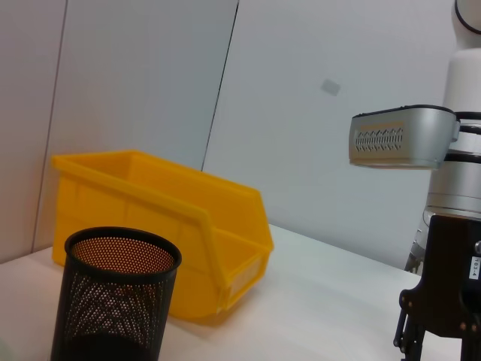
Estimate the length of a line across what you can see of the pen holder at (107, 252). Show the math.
Actual size ≈ 7.4 cm
Edges: (61, 290), (169, 305)
Size in the image = √((169 - 61)² + (305 - 290)²) = 109 px
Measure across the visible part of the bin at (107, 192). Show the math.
Actual size ≈ 23.5 cm
Edges: (57, 201), (265, 269)
Size in the image = √((265 - 57)² + (269 - 201)²) = 219 px
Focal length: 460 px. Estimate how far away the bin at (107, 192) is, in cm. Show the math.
Depth = focal length · actual size / size in the image = 460 · 23.5 / 219 = 49.4 cm
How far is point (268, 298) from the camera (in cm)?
54.2
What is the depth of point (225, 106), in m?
0.839
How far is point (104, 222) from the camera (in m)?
0.460
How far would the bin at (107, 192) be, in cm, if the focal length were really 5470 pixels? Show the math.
Depth = focal length · actual size / size in the image = 5470 · 23.5 / 219 = 587.0 cm
